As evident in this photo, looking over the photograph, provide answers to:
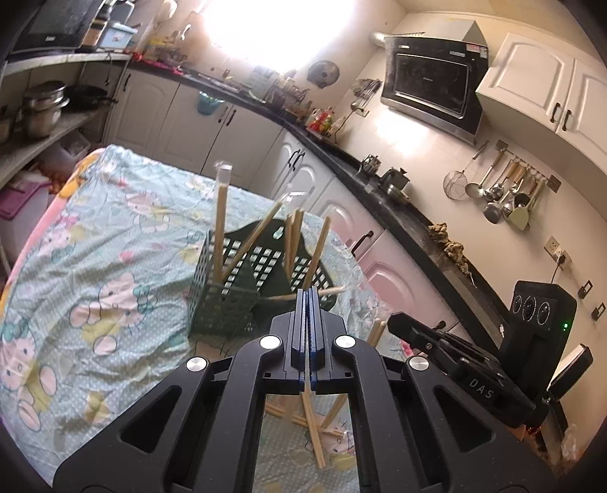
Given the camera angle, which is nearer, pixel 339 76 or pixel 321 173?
pixel 321 173

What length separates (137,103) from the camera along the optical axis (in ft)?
3.412

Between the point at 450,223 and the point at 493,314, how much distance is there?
0.566 meters

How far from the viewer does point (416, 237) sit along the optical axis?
2.260 ft

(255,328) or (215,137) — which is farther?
(215,137)

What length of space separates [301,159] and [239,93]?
837mm

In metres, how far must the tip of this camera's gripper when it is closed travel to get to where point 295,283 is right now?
0.230

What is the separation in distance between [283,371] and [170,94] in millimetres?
1666

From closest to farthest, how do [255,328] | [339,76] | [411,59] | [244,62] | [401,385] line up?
1. [401,385]
2. [255,328]
3. [411,59]
4. [244,62]
5. [339,76]

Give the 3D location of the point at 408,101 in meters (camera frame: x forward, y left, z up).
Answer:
(1.274, -0.718, 0.963)

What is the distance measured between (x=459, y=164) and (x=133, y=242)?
1424mm

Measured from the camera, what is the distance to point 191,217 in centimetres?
43.5

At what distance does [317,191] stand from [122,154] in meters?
0.848

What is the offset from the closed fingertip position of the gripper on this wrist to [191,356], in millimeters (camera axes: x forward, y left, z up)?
(107, 137, -106)

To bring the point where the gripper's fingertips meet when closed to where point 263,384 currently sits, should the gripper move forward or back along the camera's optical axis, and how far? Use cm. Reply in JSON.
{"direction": "back", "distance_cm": 6.5}

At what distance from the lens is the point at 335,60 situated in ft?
5.700

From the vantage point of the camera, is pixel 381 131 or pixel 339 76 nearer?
pixel 381 131

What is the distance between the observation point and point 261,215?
603 millimetres

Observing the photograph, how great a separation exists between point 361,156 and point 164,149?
1.463 meters

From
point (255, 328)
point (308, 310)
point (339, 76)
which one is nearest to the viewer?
point (308, 310)

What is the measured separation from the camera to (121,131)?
1.106 metres

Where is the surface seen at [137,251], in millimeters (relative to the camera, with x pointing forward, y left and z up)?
(298, 256, -15)

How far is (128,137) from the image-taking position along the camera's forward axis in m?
1.166

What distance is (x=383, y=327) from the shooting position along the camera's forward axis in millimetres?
171

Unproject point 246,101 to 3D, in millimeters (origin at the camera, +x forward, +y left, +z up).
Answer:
(1359, 385, 953)

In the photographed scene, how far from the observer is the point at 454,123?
99.3 cm

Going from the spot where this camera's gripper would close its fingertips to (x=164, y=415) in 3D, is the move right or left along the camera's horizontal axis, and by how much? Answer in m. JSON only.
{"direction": "left", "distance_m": 0.041}
